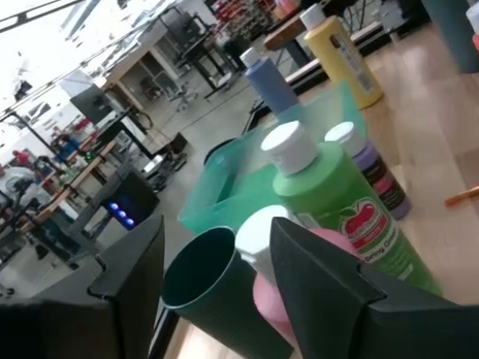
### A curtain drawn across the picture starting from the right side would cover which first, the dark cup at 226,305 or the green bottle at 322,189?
the green bottle

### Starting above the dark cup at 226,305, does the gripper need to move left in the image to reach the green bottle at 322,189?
no

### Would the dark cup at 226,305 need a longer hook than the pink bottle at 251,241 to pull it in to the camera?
yes

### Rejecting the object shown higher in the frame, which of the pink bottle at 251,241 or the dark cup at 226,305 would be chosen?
the dark cup

